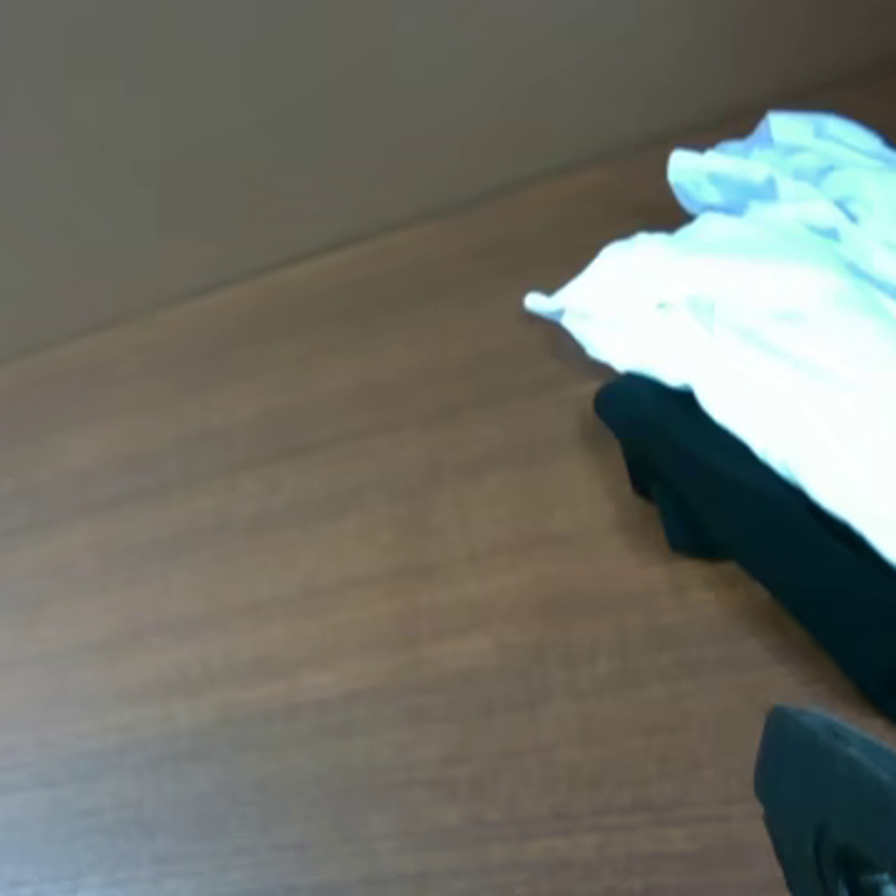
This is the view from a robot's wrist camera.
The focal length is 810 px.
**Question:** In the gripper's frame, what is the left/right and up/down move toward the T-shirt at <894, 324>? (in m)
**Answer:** right 0.213, then down 0.023

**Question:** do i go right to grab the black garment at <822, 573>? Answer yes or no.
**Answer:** yes

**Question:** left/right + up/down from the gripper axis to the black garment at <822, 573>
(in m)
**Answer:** right 0.145, then down 0.080

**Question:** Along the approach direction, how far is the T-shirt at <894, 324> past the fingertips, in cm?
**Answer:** 26.0

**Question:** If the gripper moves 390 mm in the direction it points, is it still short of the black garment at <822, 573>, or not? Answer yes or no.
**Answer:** no

